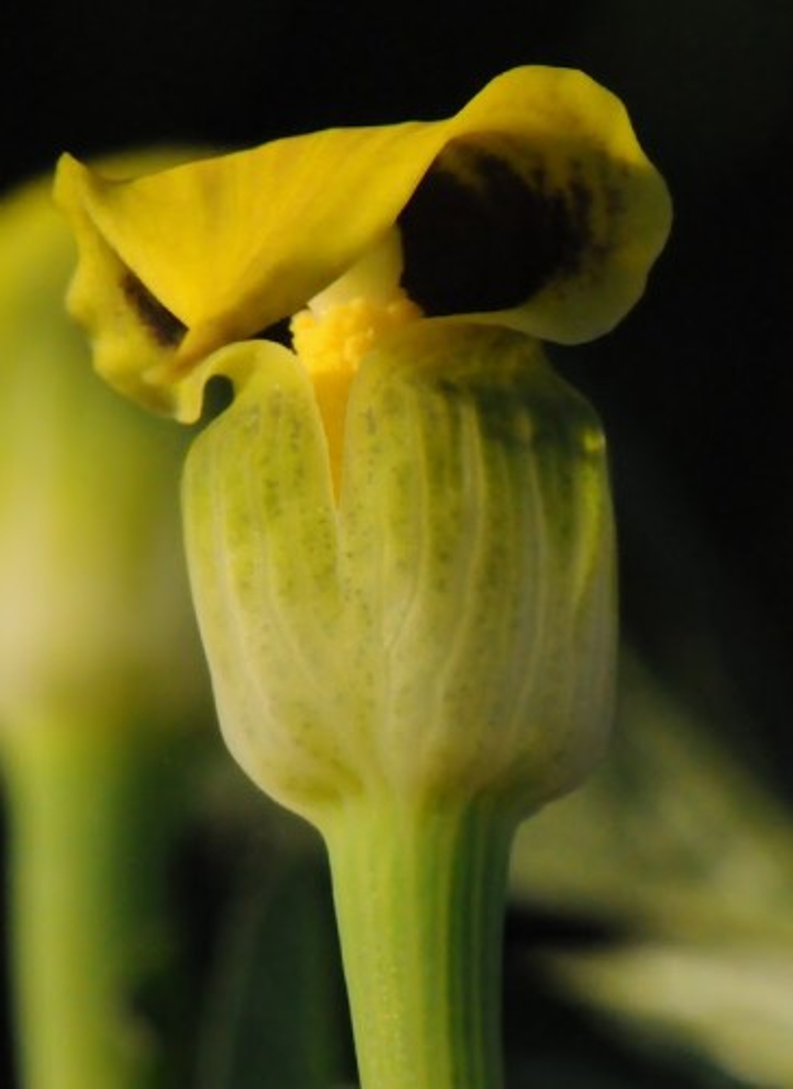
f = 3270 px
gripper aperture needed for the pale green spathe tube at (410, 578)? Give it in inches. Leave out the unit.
0.6

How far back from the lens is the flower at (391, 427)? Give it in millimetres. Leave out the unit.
112

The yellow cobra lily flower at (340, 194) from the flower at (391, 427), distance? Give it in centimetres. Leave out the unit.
0.9

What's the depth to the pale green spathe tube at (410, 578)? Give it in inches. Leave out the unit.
4.4

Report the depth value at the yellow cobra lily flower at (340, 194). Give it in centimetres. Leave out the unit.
10.6

